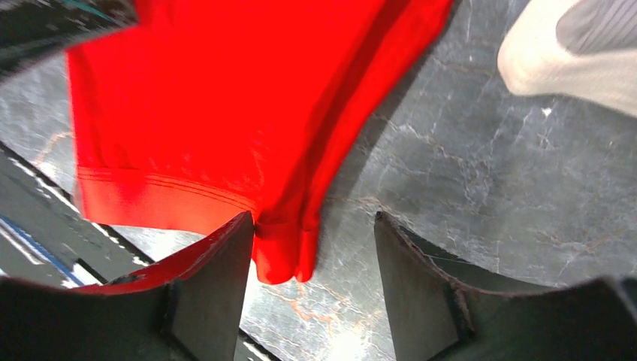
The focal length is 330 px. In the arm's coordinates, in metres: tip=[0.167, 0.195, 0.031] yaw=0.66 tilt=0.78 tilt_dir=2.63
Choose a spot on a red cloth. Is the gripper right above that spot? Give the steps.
Red cloth: at (226, 95)
Going straight down, the gripper lands at: (329, 206)
Gap right in the image ≈ -0.052 m
Gap up in the image ≈ 0.057 m
Image right, in the arm's axes = (cos(yaw), sin(yaw)) = (cos(0.66), sin(0.66)) = (0.790, 0.613)
Image up, in the arm's axes = (-sin(yaw), cos(yaw)) = (-0.613, 0.790)
Move = gap right × image right + gap up × image up = -0.052 × (0.790, 0.613) + 0.057 × (-0.613, 0.790) = (-0.076, 0.013) m
New position = tip + move = (0.167, 0.195) + (-0.076, 0.013) = (0.091, 0.208) m
Length of the move = √((-0.076)² + 0.013²) = 0.077 m
Lined up (within 0.02 m)? 0.077 ≥ 0.02, so no
